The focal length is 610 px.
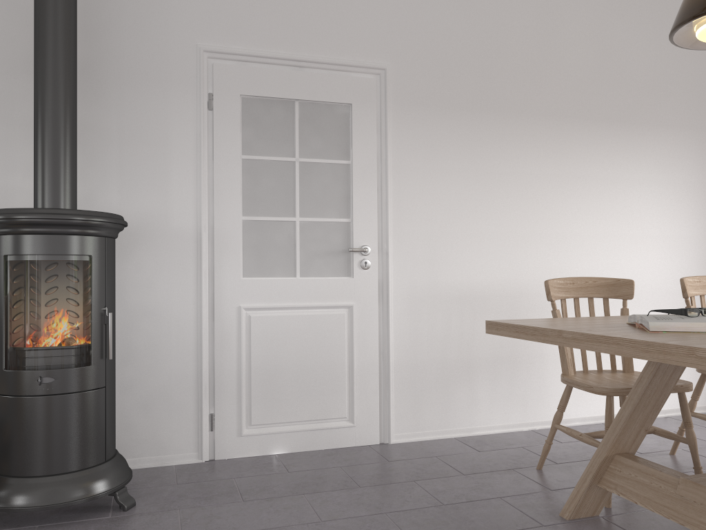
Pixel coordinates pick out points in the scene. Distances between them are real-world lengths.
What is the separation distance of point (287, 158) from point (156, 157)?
655mm

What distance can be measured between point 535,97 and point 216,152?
1927mm

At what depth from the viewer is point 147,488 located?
266 centimetres

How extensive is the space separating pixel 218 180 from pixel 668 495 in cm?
235

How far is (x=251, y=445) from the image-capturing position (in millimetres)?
3123

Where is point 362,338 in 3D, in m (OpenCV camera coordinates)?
(0.05, 0.40, 3.32)

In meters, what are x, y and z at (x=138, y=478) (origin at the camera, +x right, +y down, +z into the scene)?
(-0.98, 0.97, 2.79)

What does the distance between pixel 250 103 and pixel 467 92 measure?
4.12 ft

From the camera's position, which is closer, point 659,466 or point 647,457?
point 659,466

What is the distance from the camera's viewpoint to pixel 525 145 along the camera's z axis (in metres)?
3.65

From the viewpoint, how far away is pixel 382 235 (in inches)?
133

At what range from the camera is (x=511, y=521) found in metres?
2.27

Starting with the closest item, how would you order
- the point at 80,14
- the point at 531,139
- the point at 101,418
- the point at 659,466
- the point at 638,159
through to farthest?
the point at 659,466
the point at 101,418
the point at 80,14
the point at 531,139
the point at 638,159

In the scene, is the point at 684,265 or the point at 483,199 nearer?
the point at 483,199

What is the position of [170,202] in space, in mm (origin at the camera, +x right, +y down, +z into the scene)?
(-901, -308, 3021)

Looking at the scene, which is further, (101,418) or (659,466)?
(101,418)

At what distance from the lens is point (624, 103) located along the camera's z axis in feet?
12.7

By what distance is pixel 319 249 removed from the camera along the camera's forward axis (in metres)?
3.27

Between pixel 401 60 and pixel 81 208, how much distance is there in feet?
6.10

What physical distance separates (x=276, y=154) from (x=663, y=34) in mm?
2704

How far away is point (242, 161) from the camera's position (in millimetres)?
3158

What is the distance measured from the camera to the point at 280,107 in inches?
127

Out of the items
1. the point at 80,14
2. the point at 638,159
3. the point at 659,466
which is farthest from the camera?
the point at 638,159
